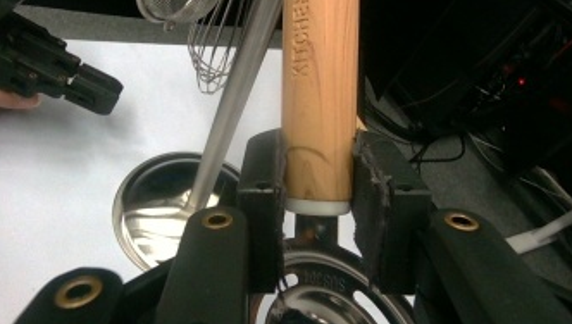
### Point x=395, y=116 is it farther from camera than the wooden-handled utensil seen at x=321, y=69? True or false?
True

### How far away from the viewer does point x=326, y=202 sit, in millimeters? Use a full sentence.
Along the camera's viewing axis, point x=326, y=202 is 96 millimeters out.

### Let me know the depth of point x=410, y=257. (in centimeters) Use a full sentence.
The camera is separated from point x=410, y=257 by 7.6 centimeters.

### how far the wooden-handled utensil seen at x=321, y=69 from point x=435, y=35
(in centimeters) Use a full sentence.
The straight-line distance between the wooden-handled utensil seen at x=321, y=69 and point x=435, y=35 is 158.6 centimeters.

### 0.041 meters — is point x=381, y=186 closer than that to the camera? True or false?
False

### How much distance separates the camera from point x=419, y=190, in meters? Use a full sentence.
The camera is separated from point x=419, y=190 by 0.073 meters.

